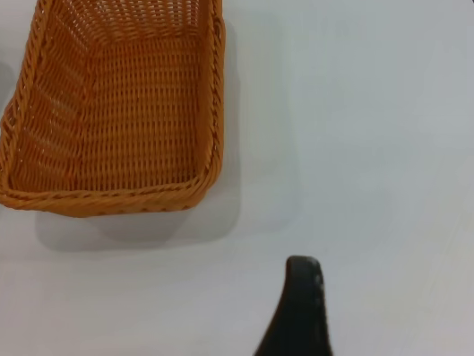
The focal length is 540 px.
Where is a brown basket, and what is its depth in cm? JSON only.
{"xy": [113, 120], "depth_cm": 59.1}
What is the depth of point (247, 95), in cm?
59.3
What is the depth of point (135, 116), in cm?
59.2
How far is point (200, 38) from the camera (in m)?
0.640
